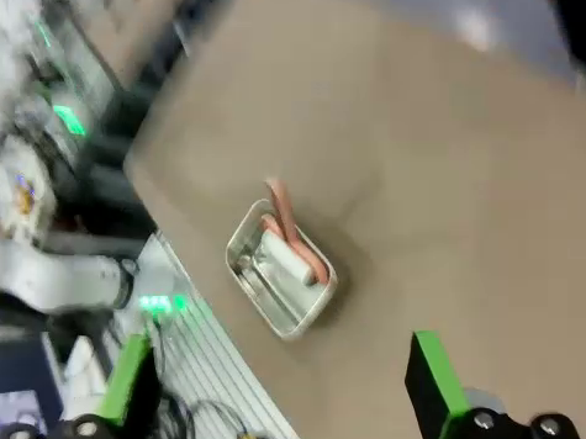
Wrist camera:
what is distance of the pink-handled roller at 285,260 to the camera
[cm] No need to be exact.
64cm
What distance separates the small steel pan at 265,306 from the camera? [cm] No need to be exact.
64cm
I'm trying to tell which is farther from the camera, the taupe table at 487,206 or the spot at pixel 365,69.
the spot at pixel 365,69
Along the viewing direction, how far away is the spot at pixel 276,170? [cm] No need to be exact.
73cm
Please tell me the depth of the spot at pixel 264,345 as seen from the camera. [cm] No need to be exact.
68cm
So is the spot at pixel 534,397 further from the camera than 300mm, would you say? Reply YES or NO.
YES
